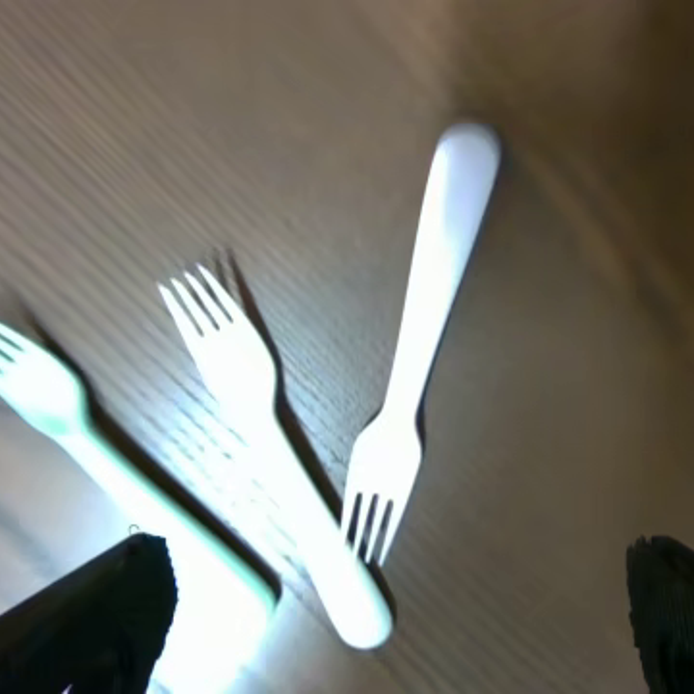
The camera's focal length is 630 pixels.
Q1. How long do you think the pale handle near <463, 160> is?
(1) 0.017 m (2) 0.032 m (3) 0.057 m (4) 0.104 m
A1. (4)

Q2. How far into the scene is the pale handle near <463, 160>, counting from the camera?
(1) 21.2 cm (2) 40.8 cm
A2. (1)

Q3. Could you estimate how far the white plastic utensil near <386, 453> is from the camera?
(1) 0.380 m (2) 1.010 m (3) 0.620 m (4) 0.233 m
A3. (4)

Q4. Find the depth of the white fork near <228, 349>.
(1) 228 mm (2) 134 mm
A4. (1)

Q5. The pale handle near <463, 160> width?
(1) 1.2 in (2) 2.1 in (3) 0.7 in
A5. (3)

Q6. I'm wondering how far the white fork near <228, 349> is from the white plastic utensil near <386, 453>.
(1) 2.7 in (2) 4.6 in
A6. (1)

